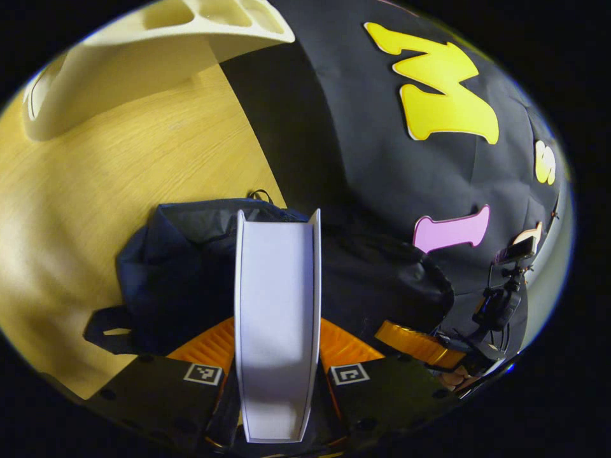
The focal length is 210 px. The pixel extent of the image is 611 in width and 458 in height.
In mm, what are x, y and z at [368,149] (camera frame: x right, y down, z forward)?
(132, -179, 365)

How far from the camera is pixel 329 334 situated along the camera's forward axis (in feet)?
0.350

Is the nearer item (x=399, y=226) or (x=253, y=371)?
(x=253, y=371)

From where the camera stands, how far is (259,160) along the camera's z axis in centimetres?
42.7

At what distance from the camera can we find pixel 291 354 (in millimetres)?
87

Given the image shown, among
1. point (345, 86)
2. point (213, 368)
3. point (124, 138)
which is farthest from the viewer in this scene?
point (345, 86)

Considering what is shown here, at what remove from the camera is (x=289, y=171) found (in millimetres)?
456

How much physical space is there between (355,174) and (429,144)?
19.0cm

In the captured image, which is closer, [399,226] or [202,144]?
[202,144]

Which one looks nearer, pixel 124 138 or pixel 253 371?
pixel 253 371

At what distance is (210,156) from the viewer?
29.7 centimetres

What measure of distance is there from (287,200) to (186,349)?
0.485 meters

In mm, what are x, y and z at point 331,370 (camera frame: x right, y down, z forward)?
(14, 69, 67)

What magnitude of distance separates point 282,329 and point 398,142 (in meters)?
0.407

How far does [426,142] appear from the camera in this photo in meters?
0.326

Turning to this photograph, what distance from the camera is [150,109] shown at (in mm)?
164

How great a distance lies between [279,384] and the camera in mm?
80

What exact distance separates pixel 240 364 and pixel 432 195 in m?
0.511

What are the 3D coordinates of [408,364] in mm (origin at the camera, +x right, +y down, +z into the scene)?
(50, 68, 62)

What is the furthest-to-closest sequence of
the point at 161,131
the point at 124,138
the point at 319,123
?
the point at 319,123 → the point at 161,131 → the point at 124,138

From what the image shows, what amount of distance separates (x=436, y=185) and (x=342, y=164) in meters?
0.234

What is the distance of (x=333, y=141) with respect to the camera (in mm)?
367

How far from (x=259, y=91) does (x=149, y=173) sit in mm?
275
